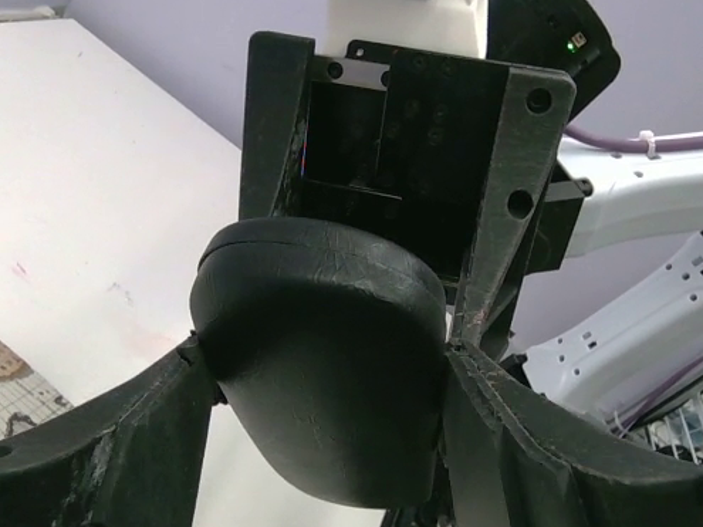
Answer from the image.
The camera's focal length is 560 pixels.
### What distance is pixel (74, 202) from the camera at? A rough figure will do.
about 56 centimeters

### does pixel (269, 169) sit closer to the lens than pixel (237, 19) does
yes

### Between pixel (172, 242) and pixel (74, 202), how far is it? A rough figure will do.
about 10 centimeters

### Estimate the distance that separates pixel (237, 19) and pixel (6, 196). A rough figure will do.
about 40 centimeters

